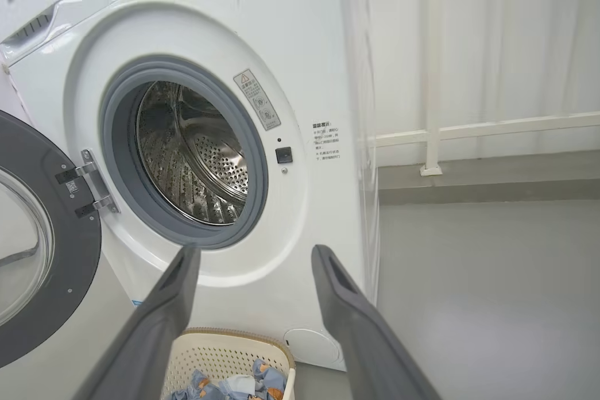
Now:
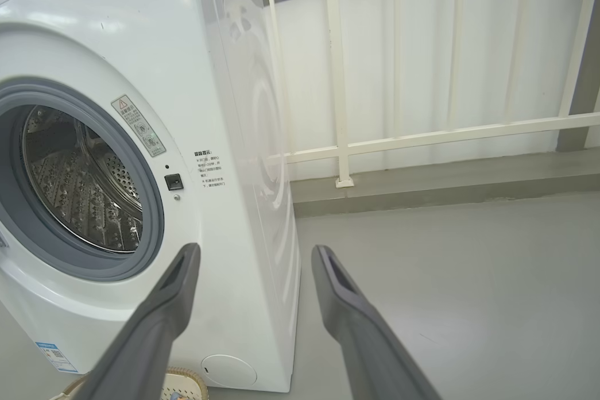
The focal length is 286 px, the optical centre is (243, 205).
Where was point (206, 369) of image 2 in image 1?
[287, 342]
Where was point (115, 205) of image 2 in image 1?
[201, 183]
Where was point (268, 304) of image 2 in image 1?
[367, 283]
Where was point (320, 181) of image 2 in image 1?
[401, 168]
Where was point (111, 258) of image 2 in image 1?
[204, 229]
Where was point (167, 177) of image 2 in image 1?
[277, 150]
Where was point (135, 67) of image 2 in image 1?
[265, 40]
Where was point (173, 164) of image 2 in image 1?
[285, 137]
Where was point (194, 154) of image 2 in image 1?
[313, 126]
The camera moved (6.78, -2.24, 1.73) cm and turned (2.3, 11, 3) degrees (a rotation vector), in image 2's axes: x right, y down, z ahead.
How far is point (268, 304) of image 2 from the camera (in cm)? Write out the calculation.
Match in image 1: (367, 283)
Lens distortion: small
With the camera's turn undone = (367, 283) rotated by (-2.3, -11, -3) degrees = (311, 285)
Shift in x = 311 - 268 = 43 px
Pixels from centre = 311 - 243 = 68 px
Depth = (focal length · move right - pixels from centre · move ahead) / shift = (286 · 6.78 - 68 · 1.73) / 43 = (1939.08 - 117.64) / 43 = 1821.44 / 43 = 42.4 cm
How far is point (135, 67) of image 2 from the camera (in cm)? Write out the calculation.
Match in image 1: (265, 40)
Lens distortion: small
With the camera's turn undone = (265, 40) rotated by (-2.3, -11, -3) degrees = (202, 54)
Shift in x = 202 - 135 = 67 px
Pixels from centre = 202 - 243 = -41 px
Depth = (focal length · move right - pixels from centre · move ahead) / shift = (286 · 6.78 - (-41) · 1.73) / 67 = (1939.08 - (-70.93)) / 67 = 2010.01 / 67 = 30.0 cm
